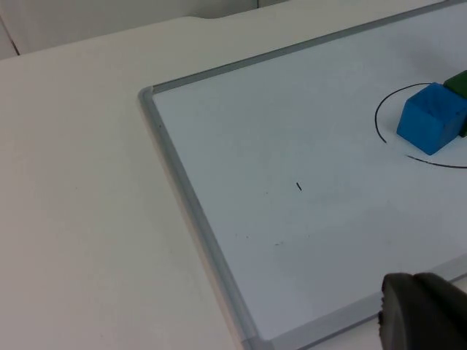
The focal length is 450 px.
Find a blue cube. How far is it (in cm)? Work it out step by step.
Location: (432, 119)
Edges: (415, 146), (449, 90)
Size in the image = √((449 - 415)² + (146 - 90)²) = 66 px
Physical size ≈ 7.0 cm
Depth = focal length · physical size / size in the image = 450 · 7.0 / 66 = 47.7 cm
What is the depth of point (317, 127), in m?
0.55
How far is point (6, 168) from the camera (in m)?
0.53
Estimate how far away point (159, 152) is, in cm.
53.7
